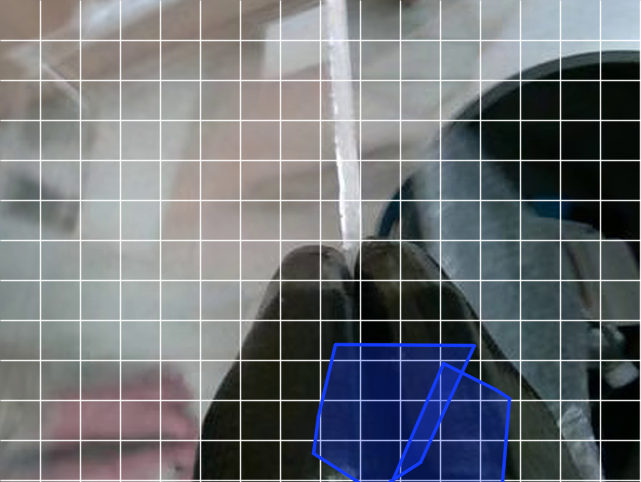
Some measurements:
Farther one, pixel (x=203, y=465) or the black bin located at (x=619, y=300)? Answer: black bin located at (x=619, y=300)
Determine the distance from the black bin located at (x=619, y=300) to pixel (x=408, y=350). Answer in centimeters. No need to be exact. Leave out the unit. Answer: 51
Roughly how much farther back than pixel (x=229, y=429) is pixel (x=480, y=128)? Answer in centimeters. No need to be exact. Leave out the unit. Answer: 37
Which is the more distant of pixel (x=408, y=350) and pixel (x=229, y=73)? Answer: pixel (x=229, y=73)
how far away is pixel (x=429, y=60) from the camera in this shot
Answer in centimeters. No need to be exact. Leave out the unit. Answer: 78
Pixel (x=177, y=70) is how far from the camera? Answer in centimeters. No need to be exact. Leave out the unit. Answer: 18
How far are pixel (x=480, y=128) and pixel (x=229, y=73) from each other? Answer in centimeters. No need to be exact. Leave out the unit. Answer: 30
